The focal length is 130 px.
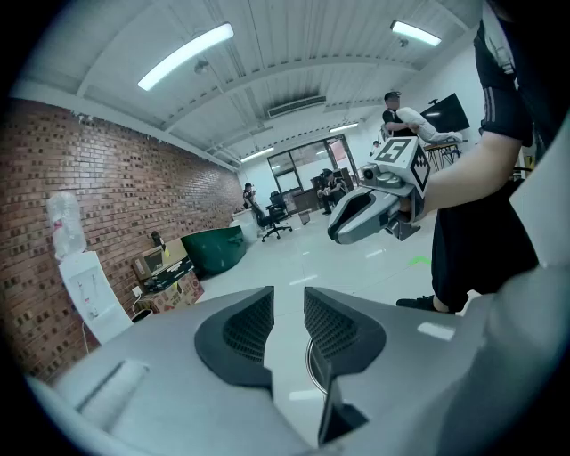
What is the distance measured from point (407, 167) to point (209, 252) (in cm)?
197.7

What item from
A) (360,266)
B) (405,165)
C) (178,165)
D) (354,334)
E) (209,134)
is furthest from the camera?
(209,134)

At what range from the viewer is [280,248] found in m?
2.010

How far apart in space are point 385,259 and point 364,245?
0.329 meters

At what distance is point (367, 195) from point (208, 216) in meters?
2.958

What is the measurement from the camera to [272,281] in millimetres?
1167

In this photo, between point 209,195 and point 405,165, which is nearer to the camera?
point 405,165

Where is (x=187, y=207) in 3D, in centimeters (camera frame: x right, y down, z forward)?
(-174.1, -28.2, 202.8)

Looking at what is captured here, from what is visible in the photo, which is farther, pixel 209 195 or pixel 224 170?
pixel 224 170

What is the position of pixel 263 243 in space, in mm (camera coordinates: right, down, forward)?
(-478, 405, 2623)

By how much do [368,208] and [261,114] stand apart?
374.8 centimetres

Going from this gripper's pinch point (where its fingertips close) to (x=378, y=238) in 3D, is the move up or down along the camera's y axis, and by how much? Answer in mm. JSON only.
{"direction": "down", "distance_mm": 99}

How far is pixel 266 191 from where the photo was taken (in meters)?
5.181

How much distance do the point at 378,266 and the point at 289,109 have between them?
11.276 feet

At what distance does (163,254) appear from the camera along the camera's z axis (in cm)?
105.3

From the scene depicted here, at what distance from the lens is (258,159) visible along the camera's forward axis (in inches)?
196.61

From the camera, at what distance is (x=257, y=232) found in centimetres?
332.3

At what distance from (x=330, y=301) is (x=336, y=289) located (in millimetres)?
876

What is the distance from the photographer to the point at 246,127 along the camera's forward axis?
293.6 cm

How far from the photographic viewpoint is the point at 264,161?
5.021m

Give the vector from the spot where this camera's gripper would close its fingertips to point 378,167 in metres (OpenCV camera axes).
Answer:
(0.142, -0.145, 0.079)

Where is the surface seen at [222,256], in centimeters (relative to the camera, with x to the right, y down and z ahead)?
(-92.4, 48.0, 177.2)

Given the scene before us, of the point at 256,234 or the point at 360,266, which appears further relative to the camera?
the point at 256,234

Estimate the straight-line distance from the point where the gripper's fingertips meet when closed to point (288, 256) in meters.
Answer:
1.563

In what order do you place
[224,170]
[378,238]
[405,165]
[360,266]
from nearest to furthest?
[405,165], [360,266], [378,238], [224,170]

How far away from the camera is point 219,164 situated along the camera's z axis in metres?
3.726

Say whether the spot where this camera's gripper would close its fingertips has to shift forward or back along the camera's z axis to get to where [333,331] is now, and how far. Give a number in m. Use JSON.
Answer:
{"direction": "back", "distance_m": 0.042}
